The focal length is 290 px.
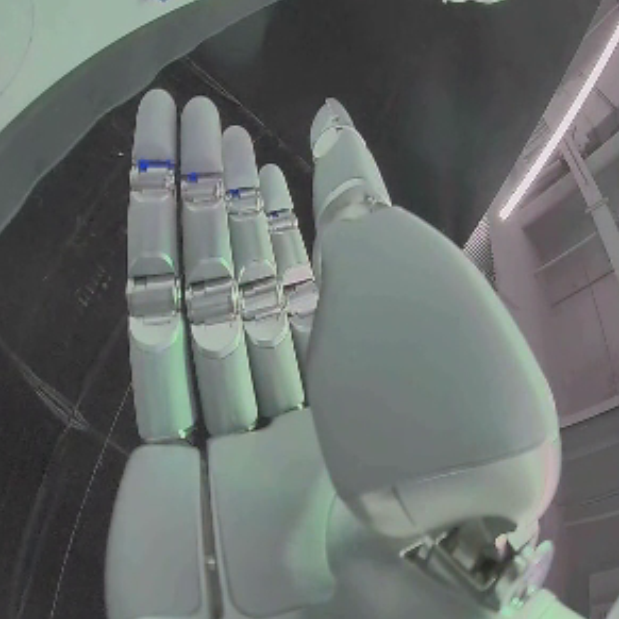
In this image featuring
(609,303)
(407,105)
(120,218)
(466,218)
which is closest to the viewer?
(120,218)

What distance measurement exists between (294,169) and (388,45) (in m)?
0.512

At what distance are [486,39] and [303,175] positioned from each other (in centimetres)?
87.5

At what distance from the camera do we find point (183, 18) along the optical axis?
0.245m

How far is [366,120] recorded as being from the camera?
0.979 meters

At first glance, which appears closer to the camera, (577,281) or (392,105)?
(392,105)

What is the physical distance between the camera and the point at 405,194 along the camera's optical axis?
1.167m

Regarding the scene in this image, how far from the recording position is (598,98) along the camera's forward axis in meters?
1.538

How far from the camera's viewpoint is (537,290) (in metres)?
2.073

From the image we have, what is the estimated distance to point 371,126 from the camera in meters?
0.997

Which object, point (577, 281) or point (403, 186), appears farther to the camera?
point (577, 281)

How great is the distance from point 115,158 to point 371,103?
883 mm

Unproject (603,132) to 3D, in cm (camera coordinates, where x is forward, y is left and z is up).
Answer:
(160.2, -287.4, 123.9)

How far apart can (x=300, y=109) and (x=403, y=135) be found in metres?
0.423

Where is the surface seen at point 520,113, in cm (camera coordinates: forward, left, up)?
(92.9, -94.9, 67.7)

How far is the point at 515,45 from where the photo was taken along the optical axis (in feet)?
2.492

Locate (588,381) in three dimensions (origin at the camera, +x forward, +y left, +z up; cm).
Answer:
(156.0, -208.9, -59.3)

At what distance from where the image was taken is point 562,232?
76.84 inches

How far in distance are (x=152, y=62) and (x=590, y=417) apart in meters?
2.365

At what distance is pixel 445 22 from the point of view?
29.46 inches

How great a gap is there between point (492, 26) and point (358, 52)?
1.905 feet

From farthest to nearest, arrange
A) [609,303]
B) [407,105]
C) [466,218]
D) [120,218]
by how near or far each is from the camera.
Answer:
1. [609,303]
2. [466,218]
3. [407,105]
4. [120,218]
